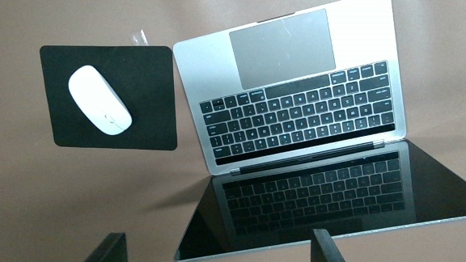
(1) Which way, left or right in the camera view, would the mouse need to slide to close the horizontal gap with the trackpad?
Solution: right
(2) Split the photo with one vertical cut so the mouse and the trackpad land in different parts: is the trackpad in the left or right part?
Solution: right
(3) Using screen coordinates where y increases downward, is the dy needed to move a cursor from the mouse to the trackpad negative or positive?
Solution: negative
